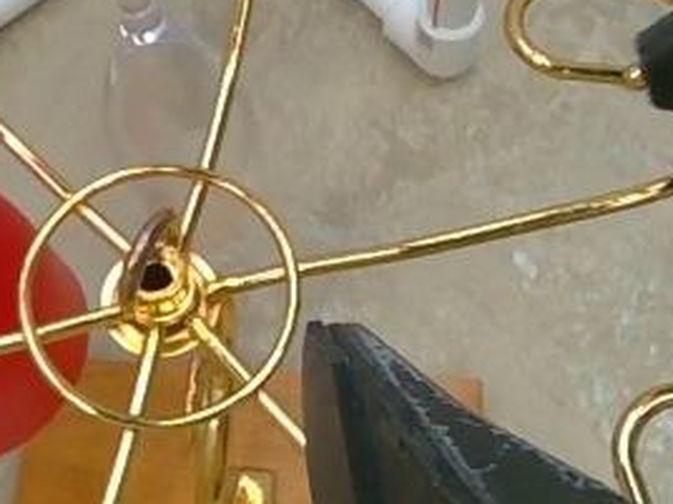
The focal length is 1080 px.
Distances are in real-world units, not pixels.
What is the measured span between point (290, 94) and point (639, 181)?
186mm

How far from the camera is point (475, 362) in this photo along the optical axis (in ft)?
1.785

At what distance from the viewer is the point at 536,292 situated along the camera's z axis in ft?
1.829

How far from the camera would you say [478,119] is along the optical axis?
593 mm

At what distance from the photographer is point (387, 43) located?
61.0 cm

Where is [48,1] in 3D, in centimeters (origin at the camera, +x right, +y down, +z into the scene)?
(-17.2, -15.0, 62.0)

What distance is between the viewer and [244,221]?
568mm

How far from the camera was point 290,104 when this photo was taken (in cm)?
59.6

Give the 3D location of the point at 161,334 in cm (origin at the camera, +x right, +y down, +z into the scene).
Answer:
(-3.5, 1.6, 21.2)

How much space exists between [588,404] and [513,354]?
4.0cm

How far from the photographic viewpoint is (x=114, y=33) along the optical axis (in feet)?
2.007

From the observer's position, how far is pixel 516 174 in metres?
0.582

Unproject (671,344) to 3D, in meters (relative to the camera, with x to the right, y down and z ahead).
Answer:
(0.156, 0.042, 0.550)

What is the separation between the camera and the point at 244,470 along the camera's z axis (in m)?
0.501
